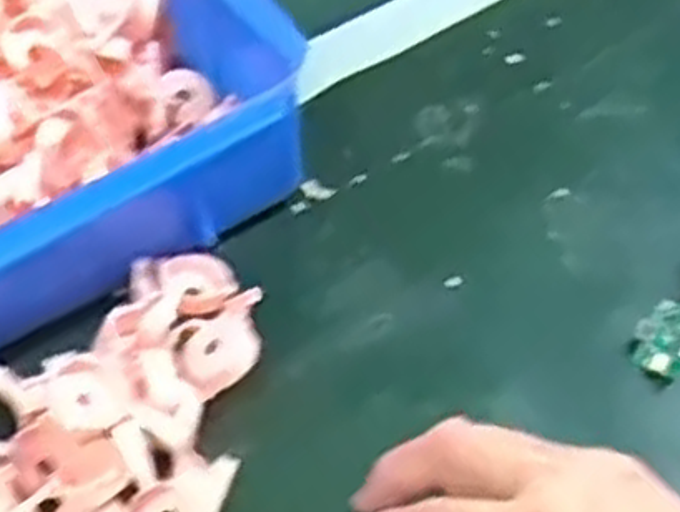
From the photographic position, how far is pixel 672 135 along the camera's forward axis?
0.566 m

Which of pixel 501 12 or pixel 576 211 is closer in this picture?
pixel 576 211

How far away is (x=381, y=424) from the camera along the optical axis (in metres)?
0.457

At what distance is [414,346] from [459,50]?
18.4 centimetres

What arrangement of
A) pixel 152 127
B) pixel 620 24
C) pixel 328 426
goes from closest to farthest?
1. pixel 328 426
2. pixel 152 127
3. pixel 620 24

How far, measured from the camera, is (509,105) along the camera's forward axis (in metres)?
0.567

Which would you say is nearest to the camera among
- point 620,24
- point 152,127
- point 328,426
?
point 328,426

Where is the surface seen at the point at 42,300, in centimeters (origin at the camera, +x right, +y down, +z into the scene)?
(-12.1, 1.8, 47.5)

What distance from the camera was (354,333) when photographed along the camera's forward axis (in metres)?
0.485

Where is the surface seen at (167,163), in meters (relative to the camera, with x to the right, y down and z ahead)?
(-0.071, -0.038, 0.475)

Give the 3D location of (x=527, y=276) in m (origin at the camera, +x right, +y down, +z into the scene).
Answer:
(0.083, 0.009, 0.497)

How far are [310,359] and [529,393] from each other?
0.092m

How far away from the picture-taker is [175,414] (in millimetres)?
424

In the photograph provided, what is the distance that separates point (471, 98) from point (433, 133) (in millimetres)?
28

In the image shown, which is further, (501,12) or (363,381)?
(501,12)

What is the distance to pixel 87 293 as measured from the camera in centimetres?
48.4

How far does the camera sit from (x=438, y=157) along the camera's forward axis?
1.821ft

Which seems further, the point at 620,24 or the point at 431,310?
the point at 620,24

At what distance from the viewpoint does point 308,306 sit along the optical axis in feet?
1.619

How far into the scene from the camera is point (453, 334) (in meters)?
0.482

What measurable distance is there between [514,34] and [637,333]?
0.197 metres

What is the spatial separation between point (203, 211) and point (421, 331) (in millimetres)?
106

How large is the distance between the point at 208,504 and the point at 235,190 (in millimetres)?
136
